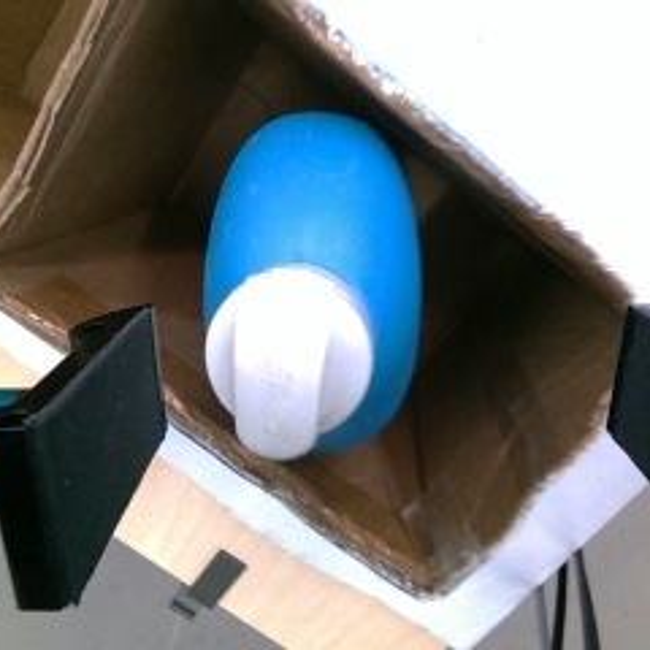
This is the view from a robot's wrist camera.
From this view, does the bottle appear narrower than 9.1 cm? -> yes
how far and which way, in camera directions (left/right, up/down, forward/back), is the bottle at (312, 288) from the cap at (291, 358)? -> right 0.4 cm / up 1.3 cm / forward 0.3 cm
